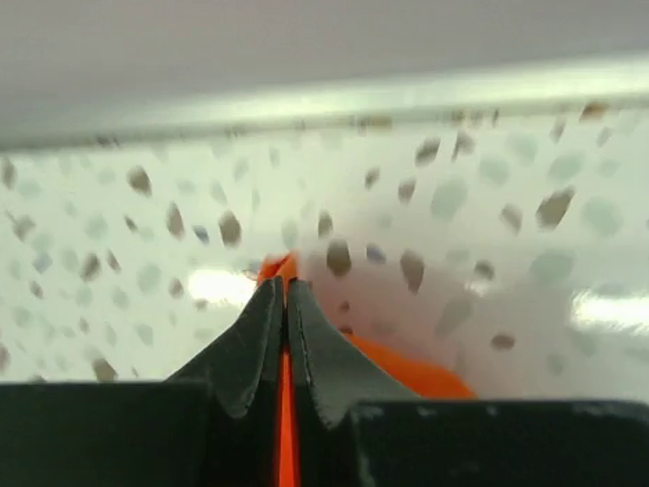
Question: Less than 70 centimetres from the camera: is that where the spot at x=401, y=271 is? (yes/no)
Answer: Yes

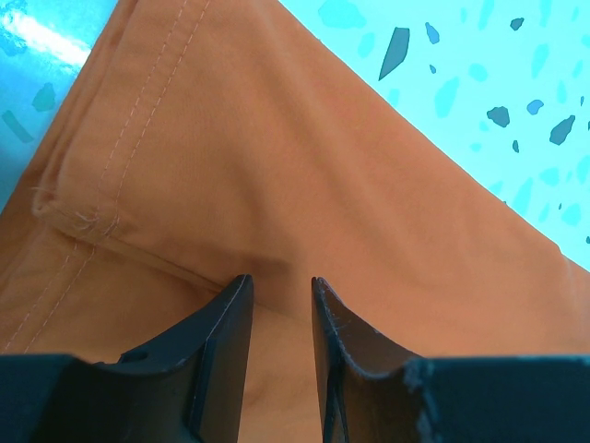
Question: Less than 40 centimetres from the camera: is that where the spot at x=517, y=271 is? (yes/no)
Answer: Yes

